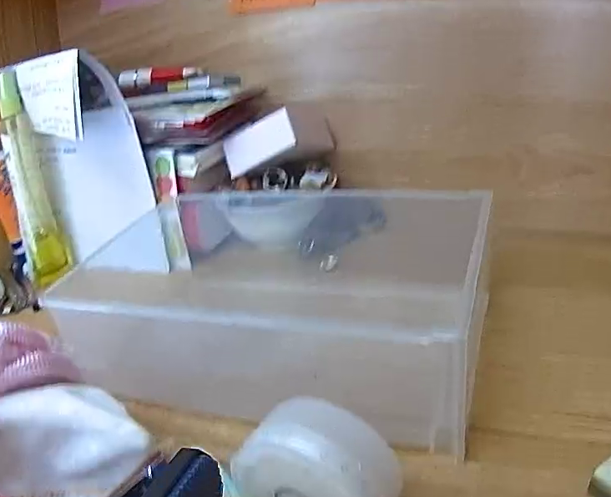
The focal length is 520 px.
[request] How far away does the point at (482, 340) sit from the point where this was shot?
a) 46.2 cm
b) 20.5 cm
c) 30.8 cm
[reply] c)
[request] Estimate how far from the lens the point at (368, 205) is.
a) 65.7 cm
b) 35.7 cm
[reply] b)
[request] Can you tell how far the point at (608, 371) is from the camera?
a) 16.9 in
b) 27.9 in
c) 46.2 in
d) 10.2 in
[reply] d)
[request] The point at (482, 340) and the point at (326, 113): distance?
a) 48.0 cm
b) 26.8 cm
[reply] b)
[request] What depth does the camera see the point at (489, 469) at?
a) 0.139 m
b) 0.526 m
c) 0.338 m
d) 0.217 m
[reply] d)
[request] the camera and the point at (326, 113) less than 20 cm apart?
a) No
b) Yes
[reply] a)
